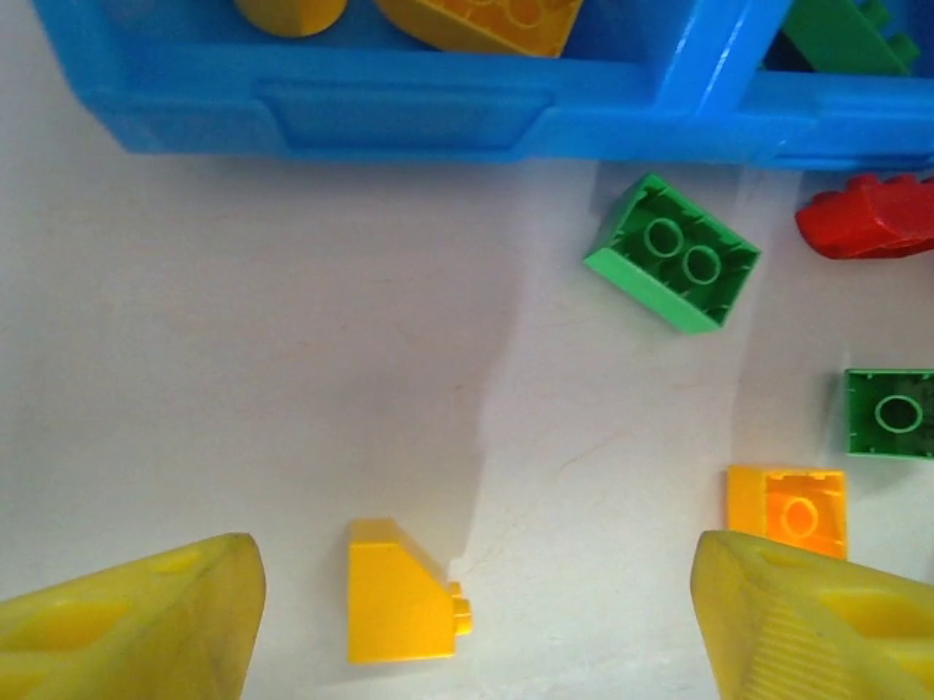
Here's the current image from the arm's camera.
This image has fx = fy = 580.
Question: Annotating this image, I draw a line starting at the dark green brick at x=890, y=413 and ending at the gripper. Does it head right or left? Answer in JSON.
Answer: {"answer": "left"}

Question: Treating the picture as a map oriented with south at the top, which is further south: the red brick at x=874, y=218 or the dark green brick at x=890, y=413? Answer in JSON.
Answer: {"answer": "the red brick"}

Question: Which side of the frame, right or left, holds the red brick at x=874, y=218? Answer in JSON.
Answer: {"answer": "right"}

